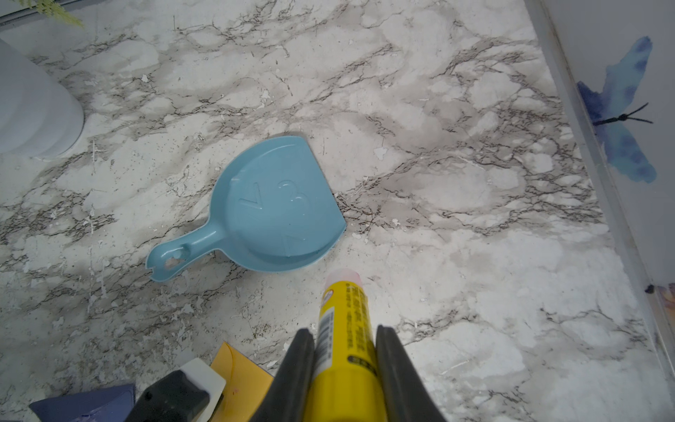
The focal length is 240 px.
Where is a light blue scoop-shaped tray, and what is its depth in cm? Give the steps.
Pixel: (275, 224)
Edge pixels: (151, 268), (327, 182)
Apparent span = sqrt((327 - 151)^2 + (268 - 182)^2) = 196 px
Physical span ≈ 20.6 cm
Distance = focal length * physical span / apparent span = 240 * 20.6 / 196 = 25.2 cm
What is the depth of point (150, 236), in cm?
28.9
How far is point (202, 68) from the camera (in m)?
0.33
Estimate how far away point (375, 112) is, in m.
0.29
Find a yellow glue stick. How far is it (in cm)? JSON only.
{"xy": [345, 397], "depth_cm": 5.8}
